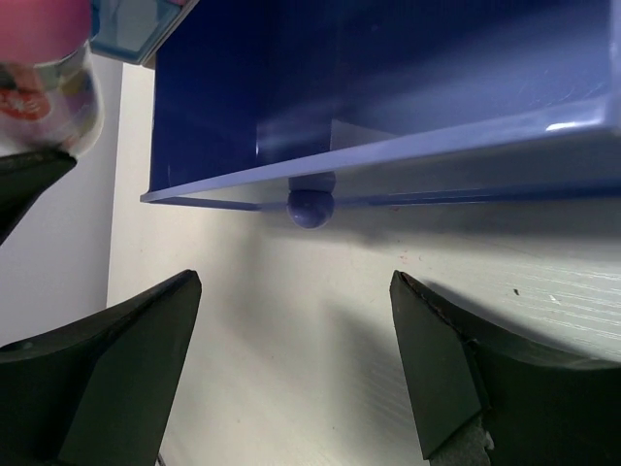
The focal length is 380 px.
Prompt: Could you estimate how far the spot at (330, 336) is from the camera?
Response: I'd say 20.0 centimeters.

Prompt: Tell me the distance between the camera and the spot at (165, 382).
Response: Somewhere near 11.5 centimeters.

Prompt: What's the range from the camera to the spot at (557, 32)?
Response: Estimated at 11.8 centimeters.

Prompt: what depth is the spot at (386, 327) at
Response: That's 16.9 centimeters.

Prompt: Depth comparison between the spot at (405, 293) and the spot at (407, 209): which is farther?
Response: Looks like the spot at (407, 209).

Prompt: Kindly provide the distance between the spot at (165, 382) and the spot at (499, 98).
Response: It comes to 14.5 centimeters.

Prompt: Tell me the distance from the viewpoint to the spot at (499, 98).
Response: Looks like 13.2 centimeters.

